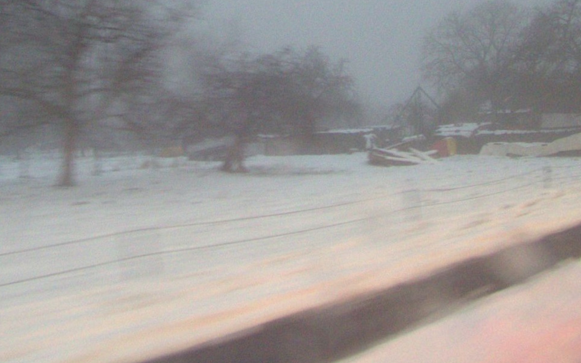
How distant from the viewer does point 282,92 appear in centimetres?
2297

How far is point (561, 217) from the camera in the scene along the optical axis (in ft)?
26.5

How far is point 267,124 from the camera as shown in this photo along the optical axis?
27.5 m

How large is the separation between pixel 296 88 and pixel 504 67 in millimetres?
16885

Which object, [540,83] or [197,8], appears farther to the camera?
[540,83]

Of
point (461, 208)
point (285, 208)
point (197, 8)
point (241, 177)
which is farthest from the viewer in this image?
point (241, 177)

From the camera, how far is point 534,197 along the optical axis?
31.1 feet

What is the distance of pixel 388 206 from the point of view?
9.38 metres

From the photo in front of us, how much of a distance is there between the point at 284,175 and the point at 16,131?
909 cm

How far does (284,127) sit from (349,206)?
15.4m

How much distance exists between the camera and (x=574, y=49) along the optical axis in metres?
38.0

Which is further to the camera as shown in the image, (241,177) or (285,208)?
(241,177)

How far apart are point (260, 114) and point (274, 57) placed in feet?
8.88

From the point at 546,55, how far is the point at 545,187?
90.3 ft

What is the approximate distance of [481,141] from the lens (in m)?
38.9

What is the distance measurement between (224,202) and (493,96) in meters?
33.0

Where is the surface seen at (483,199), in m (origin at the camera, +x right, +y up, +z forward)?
(2.84, -0.22, 9.54)

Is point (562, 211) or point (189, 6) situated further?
point (189, 6)

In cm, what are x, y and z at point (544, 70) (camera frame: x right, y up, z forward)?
(1567, 678, 3936)

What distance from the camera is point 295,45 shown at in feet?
81.2

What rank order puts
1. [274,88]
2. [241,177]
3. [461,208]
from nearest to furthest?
[461,208] < [241,177] < [274,88]

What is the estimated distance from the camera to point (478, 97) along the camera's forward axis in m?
46.2

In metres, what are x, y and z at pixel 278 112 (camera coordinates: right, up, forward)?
(-0.51, 2.60, 23.43)
